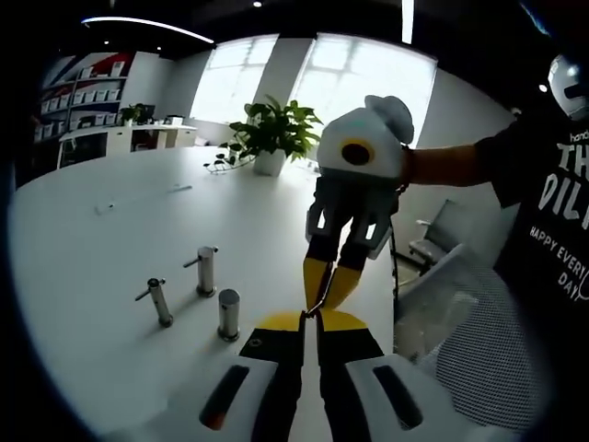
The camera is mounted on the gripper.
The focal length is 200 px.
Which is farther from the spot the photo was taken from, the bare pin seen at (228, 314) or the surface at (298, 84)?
surface at (298, 84)
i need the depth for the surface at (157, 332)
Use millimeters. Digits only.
137
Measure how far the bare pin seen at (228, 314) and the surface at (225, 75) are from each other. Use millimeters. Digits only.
4384
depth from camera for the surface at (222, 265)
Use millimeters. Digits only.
272
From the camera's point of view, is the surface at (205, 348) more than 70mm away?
yep
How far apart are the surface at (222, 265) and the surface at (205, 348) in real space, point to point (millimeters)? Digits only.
140
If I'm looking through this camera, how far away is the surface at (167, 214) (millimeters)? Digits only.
333
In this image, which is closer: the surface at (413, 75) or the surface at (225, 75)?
surface at (413, 75)
